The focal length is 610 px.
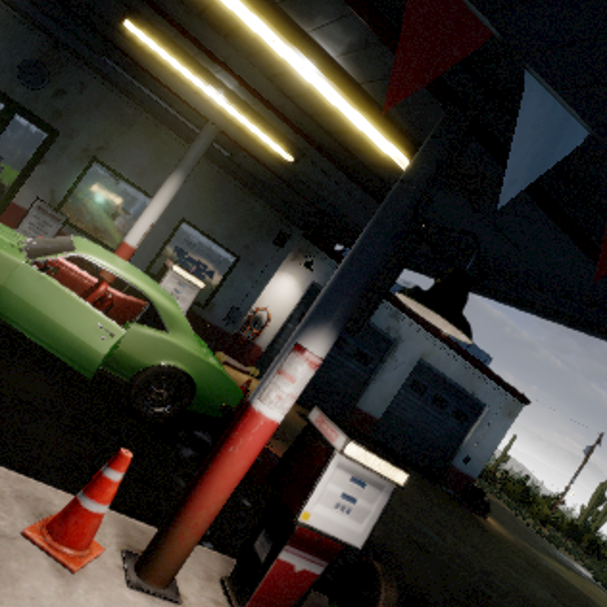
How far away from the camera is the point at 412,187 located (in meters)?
4.19

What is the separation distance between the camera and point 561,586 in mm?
18651

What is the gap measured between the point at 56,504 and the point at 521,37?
431 centimetres

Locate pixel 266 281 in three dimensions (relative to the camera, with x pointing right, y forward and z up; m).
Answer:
(-0.90, 15.90, 0.58)

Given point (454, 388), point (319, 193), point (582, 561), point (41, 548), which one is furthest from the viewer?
point (582, 561)

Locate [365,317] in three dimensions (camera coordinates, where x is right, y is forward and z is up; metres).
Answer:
(0.44, 4.22, -0.10)

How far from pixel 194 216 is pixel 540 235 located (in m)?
10.2

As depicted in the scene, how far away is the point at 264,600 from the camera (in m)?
4.55

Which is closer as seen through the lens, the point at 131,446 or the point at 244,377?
the point at 131,446

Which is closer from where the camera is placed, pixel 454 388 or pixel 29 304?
pixel 29 304

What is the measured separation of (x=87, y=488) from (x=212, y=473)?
0.78m

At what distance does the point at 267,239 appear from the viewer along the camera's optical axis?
51.4 feet

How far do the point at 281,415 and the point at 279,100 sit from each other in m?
4.42

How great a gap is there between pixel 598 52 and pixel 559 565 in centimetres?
2698

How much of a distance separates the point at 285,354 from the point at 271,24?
2.97 meters

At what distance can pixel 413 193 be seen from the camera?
4185 mm

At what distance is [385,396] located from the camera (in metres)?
19.1

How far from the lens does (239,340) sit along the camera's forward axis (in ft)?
55.7

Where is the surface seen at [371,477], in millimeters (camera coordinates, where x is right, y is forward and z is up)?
(524, 4568, -1297)

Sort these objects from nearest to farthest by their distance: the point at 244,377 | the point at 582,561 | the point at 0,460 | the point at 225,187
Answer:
the point at 0,460
the point at 225,187
the point at 244,377
the point at 582,561

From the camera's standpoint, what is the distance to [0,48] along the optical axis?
504 inches

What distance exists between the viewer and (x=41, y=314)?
7.11m

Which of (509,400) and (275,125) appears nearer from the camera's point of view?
(275,125)
